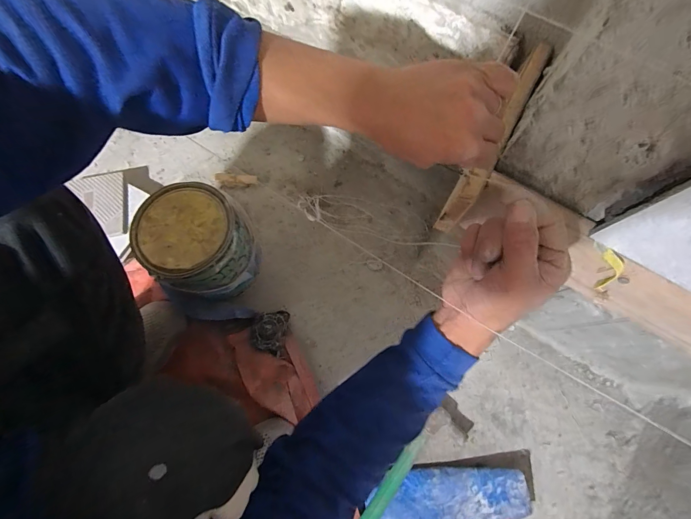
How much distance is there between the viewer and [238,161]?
2.579 feet

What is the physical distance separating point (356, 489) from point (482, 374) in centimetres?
43.0

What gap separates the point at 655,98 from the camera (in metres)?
0.21

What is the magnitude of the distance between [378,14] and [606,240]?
1.313ft

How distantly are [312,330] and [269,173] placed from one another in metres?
0.38

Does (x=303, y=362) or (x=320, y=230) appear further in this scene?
(x=320, y=230)

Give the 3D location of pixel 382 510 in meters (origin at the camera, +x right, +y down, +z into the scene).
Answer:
(0.062, 0.416, 0.543)

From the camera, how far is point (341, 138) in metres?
0.79

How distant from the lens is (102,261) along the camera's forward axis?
0.41 meters

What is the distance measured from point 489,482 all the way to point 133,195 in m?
0.89

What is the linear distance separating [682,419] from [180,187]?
897 millimetres

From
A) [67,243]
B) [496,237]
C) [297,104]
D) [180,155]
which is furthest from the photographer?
[180,155]

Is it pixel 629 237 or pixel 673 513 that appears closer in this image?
pixel 629 237

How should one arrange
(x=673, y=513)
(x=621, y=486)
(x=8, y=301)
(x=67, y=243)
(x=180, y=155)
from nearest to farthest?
1. (x=8, y=301)
2. (x=67, y=243)
3. (x=673, y=513)
4. (x=621, y=486)
5. (x=180, y=155)

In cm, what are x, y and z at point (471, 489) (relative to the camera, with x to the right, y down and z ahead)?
(21.4, 39.1, 55.7)

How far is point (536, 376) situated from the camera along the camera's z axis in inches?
24.57

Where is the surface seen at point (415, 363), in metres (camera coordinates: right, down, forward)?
(0.062, 0.091, 0.288)

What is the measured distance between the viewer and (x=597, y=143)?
0.851 feet

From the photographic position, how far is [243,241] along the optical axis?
57.6cm

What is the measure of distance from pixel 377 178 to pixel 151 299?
549 mm

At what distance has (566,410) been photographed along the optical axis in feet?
2.02

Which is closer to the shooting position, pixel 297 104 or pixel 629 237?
pixel 297 104

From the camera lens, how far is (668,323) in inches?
13.83
